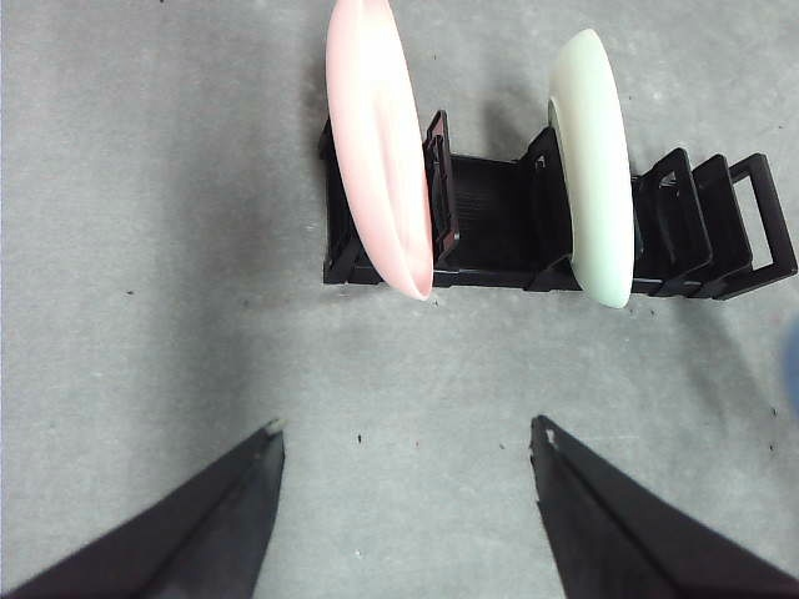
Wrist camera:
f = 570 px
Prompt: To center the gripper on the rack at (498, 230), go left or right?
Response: Right

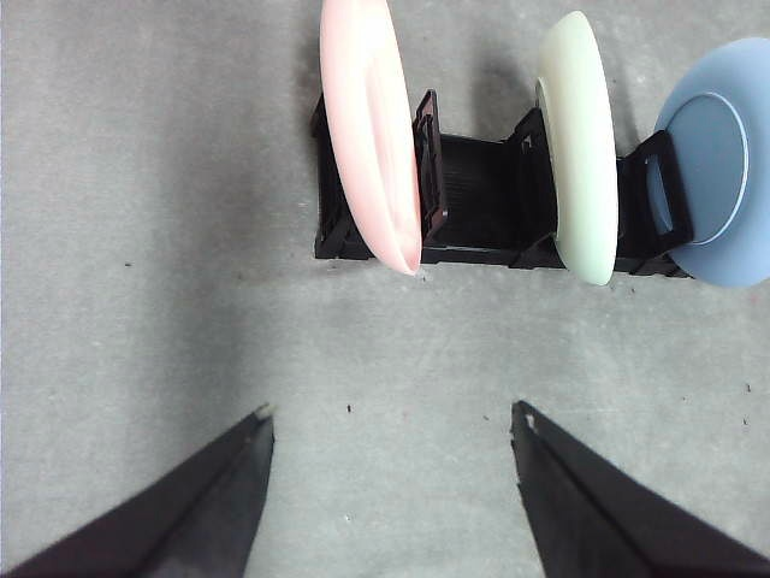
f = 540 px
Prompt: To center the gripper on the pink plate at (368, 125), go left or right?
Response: Left

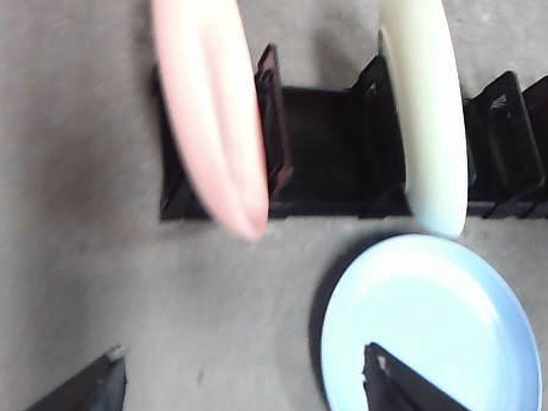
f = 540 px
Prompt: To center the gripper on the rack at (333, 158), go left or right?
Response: Right

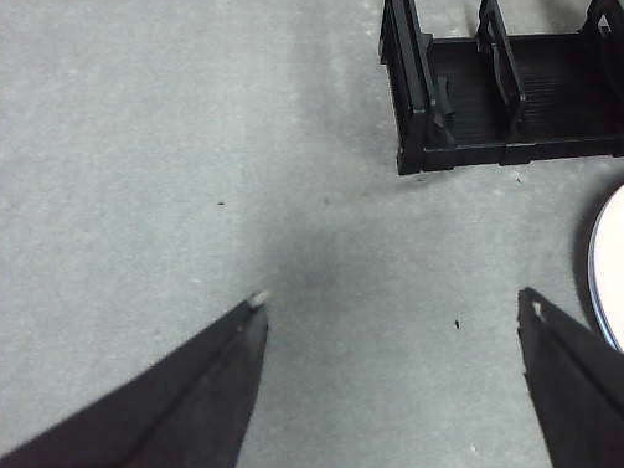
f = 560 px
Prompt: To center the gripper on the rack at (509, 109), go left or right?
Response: Right

